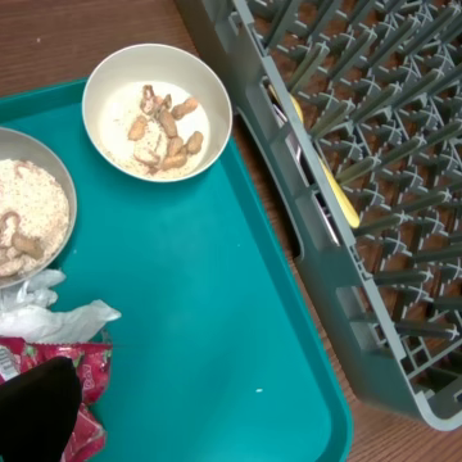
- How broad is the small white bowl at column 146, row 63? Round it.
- 0.12 meters
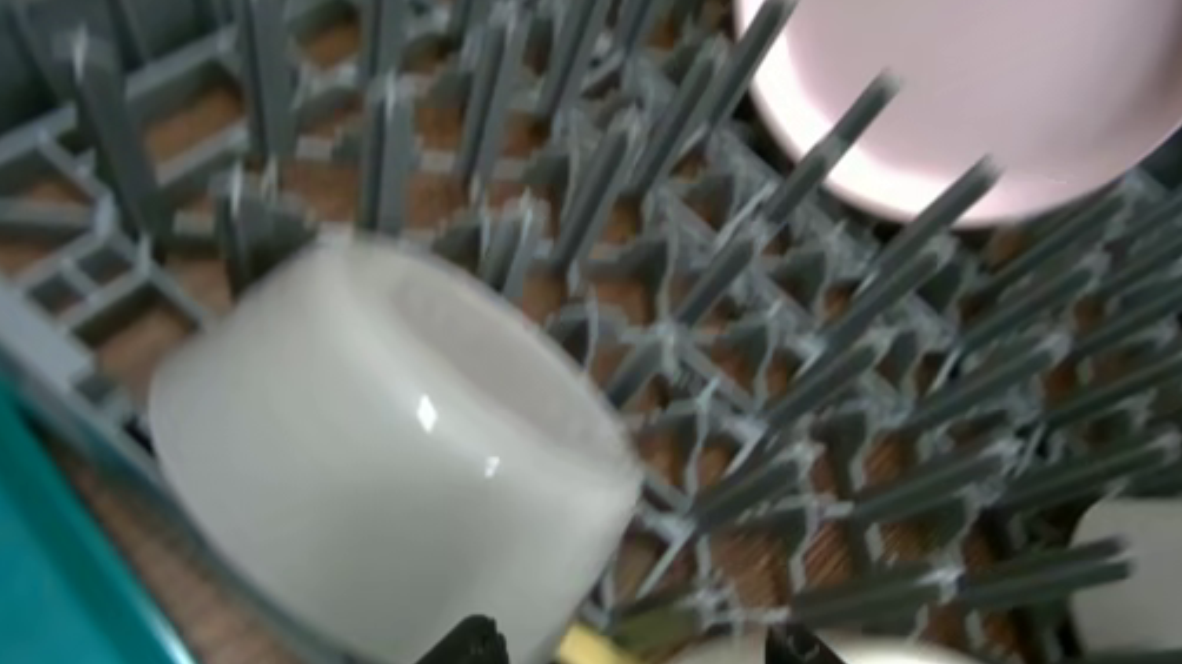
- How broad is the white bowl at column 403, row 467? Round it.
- 0.10 meters
